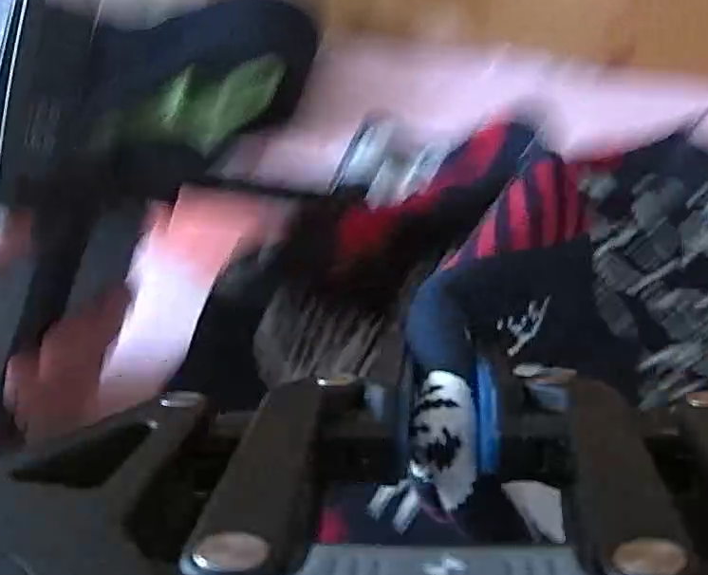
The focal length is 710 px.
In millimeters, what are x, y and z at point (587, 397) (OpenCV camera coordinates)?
(32, 16, 94)

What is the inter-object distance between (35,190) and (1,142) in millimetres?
21

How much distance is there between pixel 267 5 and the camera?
0.529 m

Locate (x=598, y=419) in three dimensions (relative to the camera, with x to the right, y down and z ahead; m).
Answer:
(0.030, 0.017, 0.085)

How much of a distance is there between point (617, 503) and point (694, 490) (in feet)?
0.050

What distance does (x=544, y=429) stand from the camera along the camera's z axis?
95 mm

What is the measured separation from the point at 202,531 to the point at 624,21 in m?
0.449

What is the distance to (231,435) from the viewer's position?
0.089 m

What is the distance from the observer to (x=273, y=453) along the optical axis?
8.1cm

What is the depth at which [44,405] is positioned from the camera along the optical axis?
0.768 ft

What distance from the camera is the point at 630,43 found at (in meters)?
0.427

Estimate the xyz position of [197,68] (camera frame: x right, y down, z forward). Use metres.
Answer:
(-0.121, -0.160, 0.508)

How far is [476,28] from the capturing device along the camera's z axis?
54.2 centimetres

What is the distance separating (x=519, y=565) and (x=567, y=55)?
48.4 cm

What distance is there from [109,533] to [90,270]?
19.7 centimetres

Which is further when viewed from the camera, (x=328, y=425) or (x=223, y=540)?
(x=328, y=425)

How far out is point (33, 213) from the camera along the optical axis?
0.226m

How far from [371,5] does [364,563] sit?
63.3 cm

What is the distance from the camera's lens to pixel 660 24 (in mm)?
397
